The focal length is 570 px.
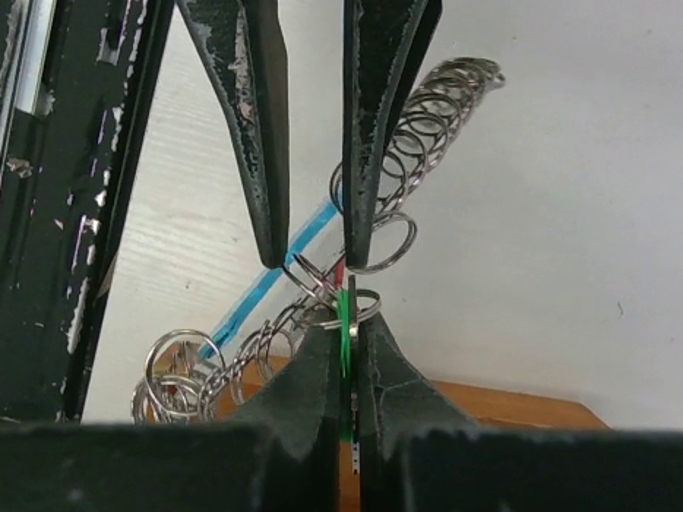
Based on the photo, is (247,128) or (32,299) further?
(32,299)

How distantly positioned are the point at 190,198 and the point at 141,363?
0.106 metres

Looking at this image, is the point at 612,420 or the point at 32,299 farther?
the point at 612,420

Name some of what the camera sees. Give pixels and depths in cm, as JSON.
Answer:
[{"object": "green-tagged key", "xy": [345, 341], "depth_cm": 11.6}]

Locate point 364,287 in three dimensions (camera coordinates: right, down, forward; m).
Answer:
(0.014, 0.019, 0.345)

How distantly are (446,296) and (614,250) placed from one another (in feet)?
0.356

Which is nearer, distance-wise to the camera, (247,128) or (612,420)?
(247,128)

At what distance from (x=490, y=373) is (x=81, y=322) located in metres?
0.253

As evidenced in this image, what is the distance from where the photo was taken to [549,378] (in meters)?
0.358

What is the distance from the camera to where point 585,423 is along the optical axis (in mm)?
325

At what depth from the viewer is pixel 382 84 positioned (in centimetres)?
11.3

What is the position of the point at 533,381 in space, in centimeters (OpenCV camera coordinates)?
(12.2, 7.9, 35.8)

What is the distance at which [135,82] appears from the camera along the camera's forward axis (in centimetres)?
32.6

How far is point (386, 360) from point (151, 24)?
0.288 meters

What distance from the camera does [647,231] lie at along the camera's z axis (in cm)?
34.6

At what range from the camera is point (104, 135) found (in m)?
0.329

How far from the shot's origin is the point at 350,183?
0.412ft

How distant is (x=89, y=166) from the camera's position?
33.2 centimetres
